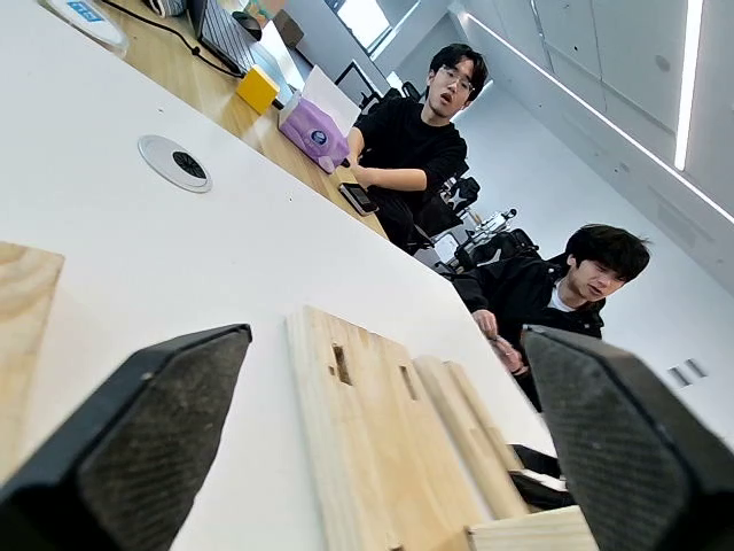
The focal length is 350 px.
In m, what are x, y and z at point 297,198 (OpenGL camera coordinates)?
(-0.109, 0.141, -0.466)

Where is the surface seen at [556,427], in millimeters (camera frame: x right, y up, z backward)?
(41, -29, -80)

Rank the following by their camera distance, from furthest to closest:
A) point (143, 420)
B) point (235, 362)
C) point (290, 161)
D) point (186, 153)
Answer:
point (290, 161)
point (186, 153)
point (235, 362)
point (143, 420)

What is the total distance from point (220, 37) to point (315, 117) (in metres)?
0.254

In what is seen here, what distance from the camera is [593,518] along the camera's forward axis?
66 mm

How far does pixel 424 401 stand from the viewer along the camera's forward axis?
1.109ft

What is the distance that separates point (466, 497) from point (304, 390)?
166mm

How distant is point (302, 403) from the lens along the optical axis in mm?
233

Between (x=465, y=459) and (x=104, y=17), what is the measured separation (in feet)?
2.126

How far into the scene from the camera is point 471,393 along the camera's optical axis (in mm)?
443

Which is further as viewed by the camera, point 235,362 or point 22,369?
point 22,369

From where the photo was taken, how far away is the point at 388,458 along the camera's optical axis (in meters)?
0.236

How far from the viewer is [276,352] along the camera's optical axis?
255mm

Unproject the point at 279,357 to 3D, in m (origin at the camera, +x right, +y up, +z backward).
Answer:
(-0.073, -0.040, -0.254)

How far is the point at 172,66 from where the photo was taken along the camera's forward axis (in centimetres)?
47.1

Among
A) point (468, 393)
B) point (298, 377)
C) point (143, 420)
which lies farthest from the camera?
point (468, 393)

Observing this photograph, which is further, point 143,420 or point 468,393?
point 468,393

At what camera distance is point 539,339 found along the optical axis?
0.087 m

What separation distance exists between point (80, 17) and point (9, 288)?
40.0cm

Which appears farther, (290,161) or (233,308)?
(290,161)

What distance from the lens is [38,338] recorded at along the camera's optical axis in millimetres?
141

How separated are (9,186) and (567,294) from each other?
4.069 feet

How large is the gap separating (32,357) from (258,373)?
0.113 metres
